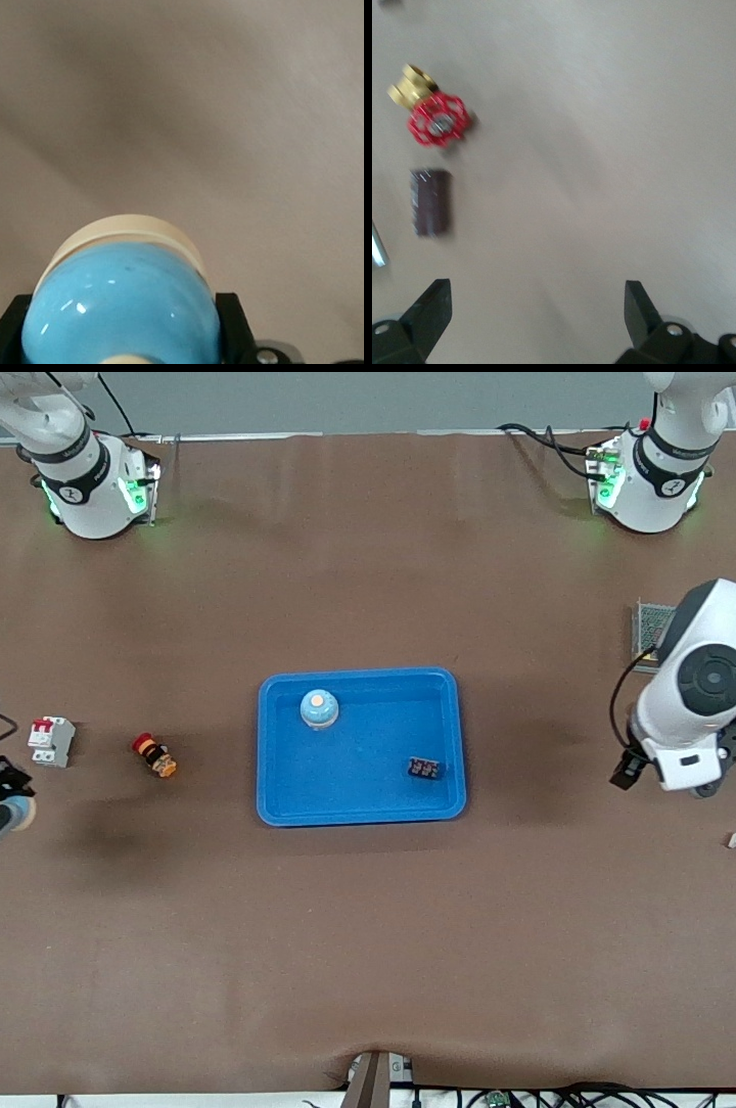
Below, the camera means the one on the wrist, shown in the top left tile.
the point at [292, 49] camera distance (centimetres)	27
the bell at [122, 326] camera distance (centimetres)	12
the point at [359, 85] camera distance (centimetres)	27
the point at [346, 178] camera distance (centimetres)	29
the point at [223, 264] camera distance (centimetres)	31
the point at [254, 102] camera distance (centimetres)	28
